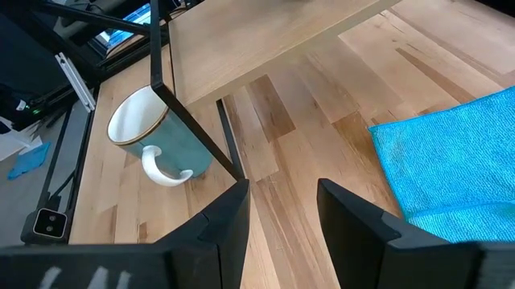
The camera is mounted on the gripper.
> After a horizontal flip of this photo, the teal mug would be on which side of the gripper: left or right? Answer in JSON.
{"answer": "right"}
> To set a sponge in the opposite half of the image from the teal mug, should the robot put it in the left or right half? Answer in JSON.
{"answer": "right"}
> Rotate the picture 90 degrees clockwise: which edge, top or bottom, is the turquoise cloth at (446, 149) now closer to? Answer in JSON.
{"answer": "bottom"}
